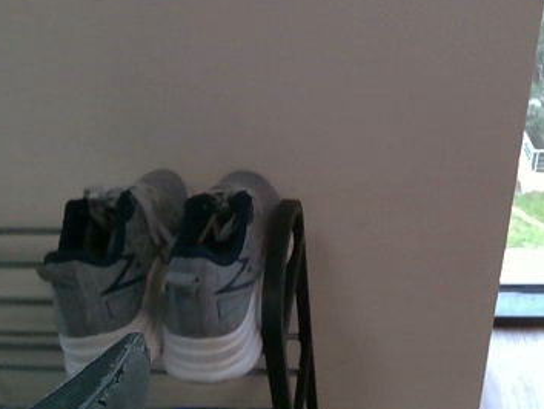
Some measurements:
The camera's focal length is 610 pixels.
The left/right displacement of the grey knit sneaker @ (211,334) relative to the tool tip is 117 mm left.
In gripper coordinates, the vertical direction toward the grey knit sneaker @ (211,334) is down.
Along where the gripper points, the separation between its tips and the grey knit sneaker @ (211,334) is 280 mm.
